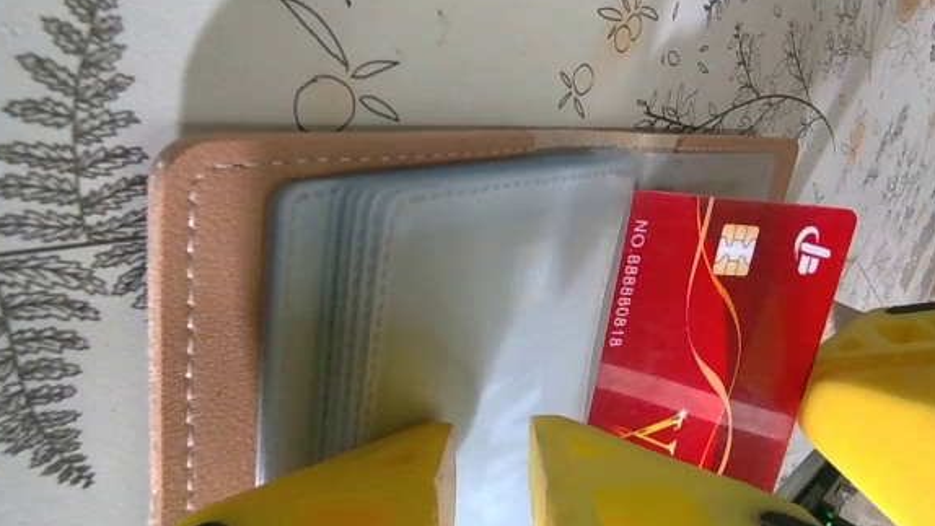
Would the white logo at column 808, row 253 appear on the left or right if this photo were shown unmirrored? right
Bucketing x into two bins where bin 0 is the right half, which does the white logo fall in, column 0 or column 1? column 0
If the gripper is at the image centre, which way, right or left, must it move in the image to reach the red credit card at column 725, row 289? right
